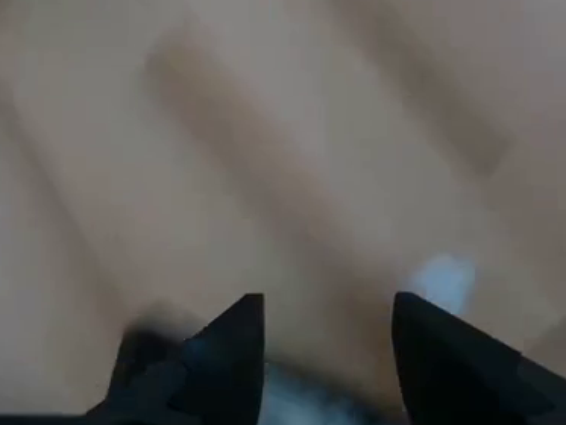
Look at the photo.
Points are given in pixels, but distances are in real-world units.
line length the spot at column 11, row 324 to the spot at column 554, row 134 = 0.23 m
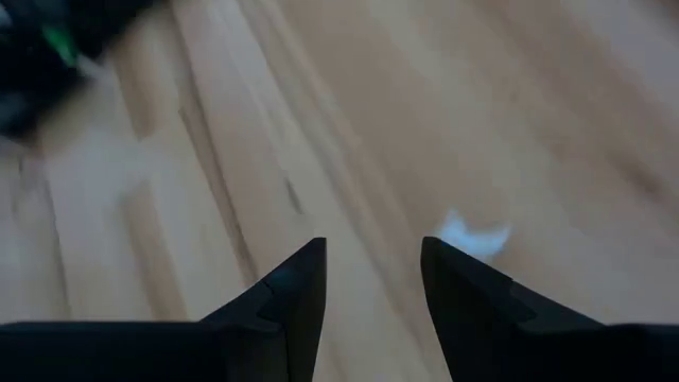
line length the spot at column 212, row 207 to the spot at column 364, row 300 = 0.11 m
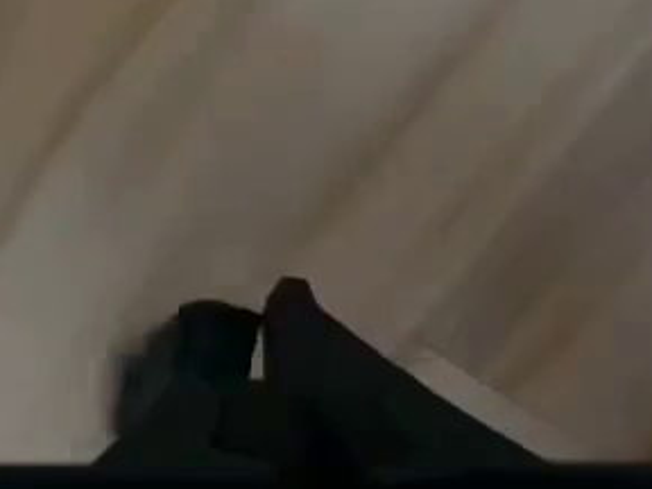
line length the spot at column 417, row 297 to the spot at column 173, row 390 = 0.07 m
